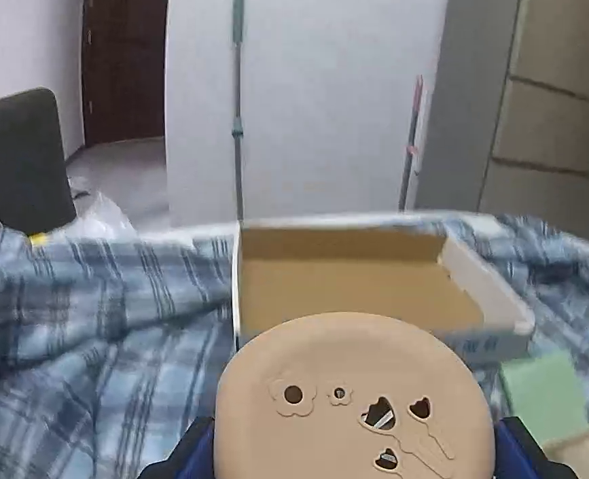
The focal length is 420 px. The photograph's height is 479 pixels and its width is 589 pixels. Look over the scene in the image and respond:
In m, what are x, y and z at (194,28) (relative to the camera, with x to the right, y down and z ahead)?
(-0.347, -0.702, 1.234)

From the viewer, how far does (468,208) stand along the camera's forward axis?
121.9cm

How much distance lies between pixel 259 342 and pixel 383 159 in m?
1.503

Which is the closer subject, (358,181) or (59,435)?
(59,435)

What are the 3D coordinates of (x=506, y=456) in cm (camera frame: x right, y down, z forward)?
(5.5, 5.6, 8.8)

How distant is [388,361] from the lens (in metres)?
0.110

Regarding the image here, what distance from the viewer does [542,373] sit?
246 mm

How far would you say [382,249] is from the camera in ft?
1.488

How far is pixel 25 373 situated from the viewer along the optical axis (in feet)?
0.851

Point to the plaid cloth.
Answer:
(18, 395)

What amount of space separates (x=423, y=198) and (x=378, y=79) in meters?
0.488

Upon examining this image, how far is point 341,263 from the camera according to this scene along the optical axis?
0.447 meters

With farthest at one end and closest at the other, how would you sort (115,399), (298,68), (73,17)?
(73,17) → (298,68) → (115,399)

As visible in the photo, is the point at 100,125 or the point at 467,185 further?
the point at 100,125

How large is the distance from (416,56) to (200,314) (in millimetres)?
1353

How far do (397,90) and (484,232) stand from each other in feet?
3.338

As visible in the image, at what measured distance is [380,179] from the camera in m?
1.574

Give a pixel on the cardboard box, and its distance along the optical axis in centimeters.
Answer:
[358, 286], 40.8 centimeters

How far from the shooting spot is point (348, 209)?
1.610 m
